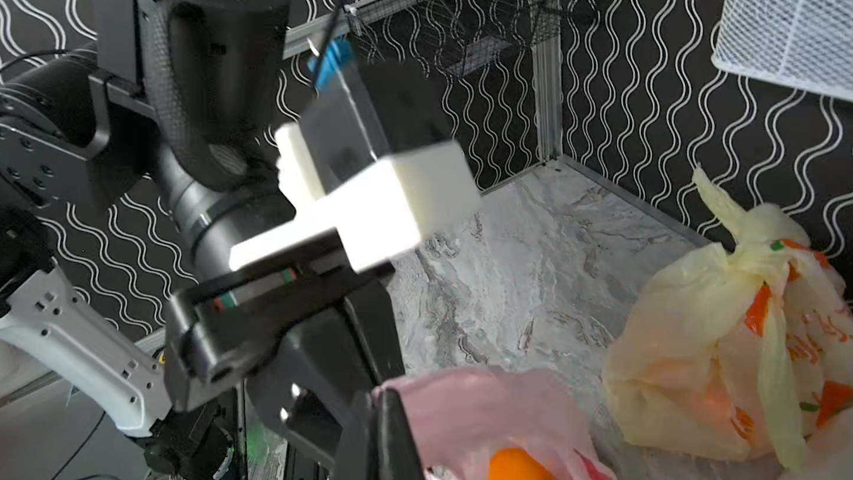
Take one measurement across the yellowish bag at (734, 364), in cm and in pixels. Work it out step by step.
True span ≈ 22.5 cm
Edges: (692, 453), (801, 228)
Apparent span = √((801 - 692)² + (453 - 228)²) = 250 px
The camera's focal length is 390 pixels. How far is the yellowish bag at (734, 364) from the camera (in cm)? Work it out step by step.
Distance from the camera = focal length × true span / apparent span = 390 × 22.5 / 250 = 35.1 cm
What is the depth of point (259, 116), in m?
0.17
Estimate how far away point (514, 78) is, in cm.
80.0
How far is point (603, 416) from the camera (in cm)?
45.5
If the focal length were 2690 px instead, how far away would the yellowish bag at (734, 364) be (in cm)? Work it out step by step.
Distance from the camera = focal length × true span / apparent span = 2690 × 22.5 / 250 = 242.1 cm
